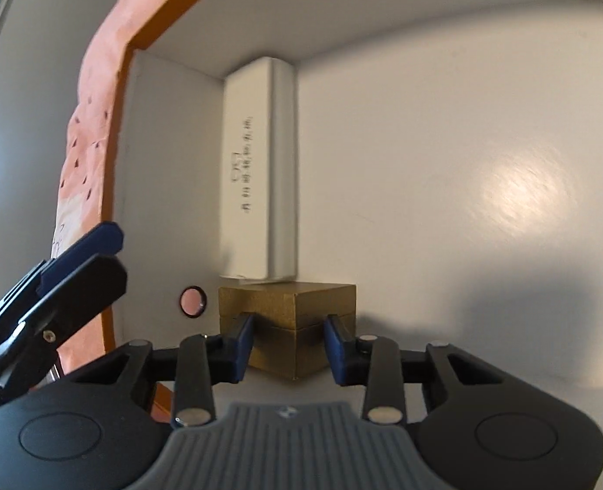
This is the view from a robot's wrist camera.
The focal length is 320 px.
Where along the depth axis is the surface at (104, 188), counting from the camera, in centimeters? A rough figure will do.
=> about 18 cm
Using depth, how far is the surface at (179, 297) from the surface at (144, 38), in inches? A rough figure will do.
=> about 7 in
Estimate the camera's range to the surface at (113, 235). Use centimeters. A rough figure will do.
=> about 16 cm
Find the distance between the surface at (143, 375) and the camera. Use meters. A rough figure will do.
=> about 0.07 m
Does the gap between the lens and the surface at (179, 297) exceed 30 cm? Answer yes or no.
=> no
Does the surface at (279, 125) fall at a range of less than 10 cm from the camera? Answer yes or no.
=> no
